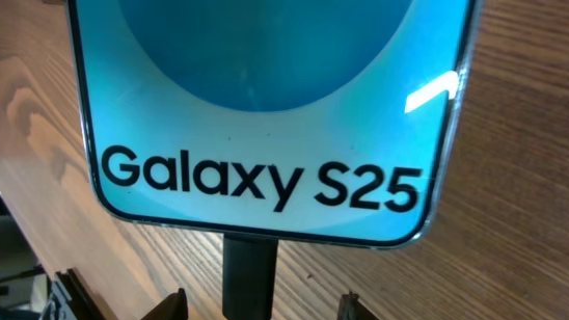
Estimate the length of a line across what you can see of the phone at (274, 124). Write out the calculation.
Real size ~ 7.0 cm
Opposite edges: (82, 124), (455, 124)
Size in the image = 455 - 82 = 373 px
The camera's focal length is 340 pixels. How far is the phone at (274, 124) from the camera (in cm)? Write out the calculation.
Depth = focal length * real size / size in the image = 340 * 7.0 / 373 = 6.4 cm
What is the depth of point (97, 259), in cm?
37.1
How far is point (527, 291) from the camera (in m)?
0.14
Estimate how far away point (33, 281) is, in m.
2.06
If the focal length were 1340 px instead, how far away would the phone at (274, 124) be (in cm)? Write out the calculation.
Depth = focal length * real size / size in the image = 1340 * 7.0 / 373 = 25.1 cm
